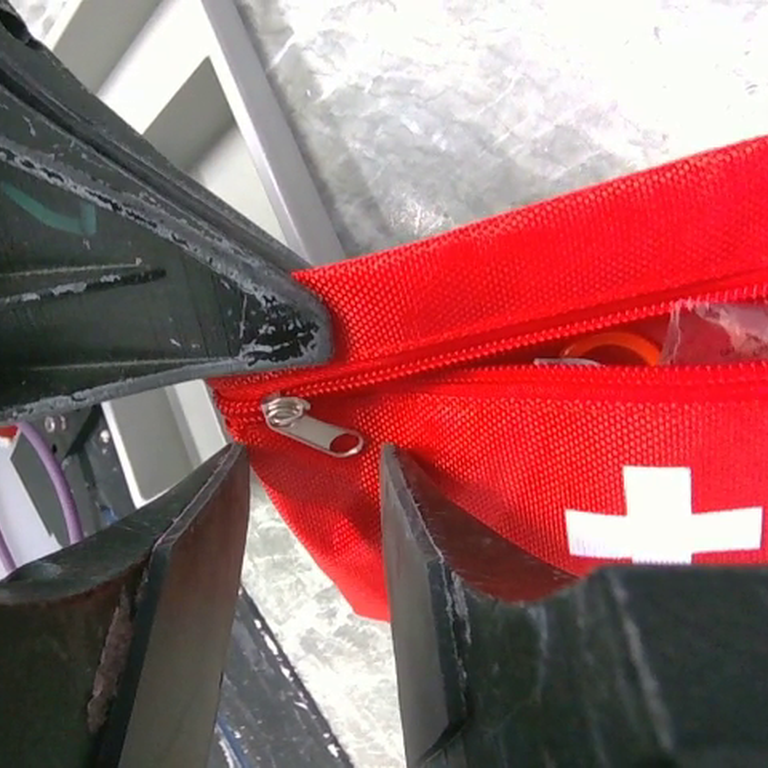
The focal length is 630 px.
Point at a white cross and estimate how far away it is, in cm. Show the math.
Position in the image: (660, 532)
Opposite edges: (565, 515), (762, 515)
Size in pixels = 762 − 565 = 197 px
Physical size ≈ 3.8 cm
Depth = focal length × physical size ÷ size in pixels = 630 × 3.8 ÷ 197 = 12.2 cm
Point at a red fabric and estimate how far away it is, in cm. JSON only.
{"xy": [527, 444], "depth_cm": 12.6}
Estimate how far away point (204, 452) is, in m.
0.310
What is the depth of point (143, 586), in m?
0.073
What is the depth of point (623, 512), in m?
0.127
